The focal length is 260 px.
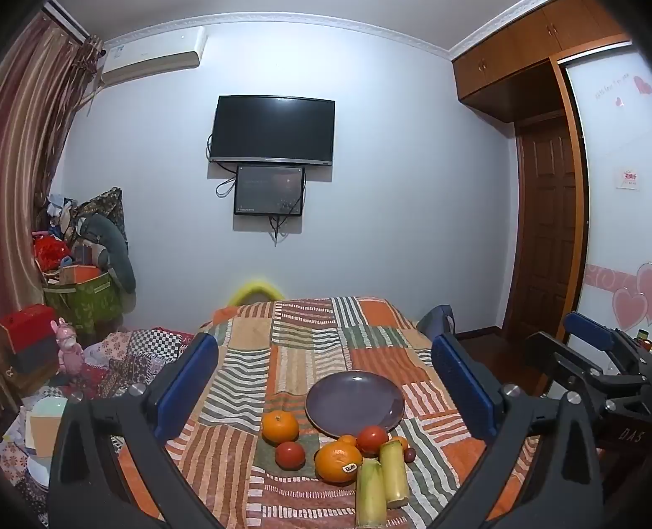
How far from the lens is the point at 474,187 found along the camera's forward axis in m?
1.74

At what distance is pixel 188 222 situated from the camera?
1.38 metres

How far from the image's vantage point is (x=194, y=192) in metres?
1.36

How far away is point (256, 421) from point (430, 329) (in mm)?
1435

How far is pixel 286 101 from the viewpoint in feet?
4.27

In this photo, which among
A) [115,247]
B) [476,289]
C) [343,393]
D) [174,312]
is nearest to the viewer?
[343,393]

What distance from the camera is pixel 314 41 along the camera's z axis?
130.3 centimetres

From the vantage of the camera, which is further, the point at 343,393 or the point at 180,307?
the point at 180,307

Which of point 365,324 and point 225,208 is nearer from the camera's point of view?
point 365,324

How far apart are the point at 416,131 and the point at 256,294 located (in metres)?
1.55

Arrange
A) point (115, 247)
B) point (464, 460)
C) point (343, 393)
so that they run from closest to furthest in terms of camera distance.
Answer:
point (464, 460) → point (343, 393) → point (115, 247)

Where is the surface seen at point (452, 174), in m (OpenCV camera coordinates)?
(0.944, -0.673, 1.674)

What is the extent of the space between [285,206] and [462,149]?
1440 mm

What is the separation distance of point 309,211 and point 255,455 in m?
1.36

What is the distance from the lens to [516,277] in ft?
5.99

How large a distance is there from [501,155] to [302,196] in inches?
72.71

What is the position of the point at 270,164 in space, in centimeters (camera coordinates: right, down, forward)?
(-31.9, -57.7, 137.9)

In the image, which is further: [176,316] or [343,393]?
[176,316]

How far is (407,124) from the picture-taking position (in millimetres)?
1544

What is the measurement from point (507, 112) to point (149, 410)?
255.9 cm

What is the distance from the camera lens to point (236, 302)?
1.49 meters

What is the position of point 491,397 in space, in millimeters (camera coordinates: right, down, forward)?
(59, 48, 69)

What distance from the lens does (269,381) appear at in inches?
20.94
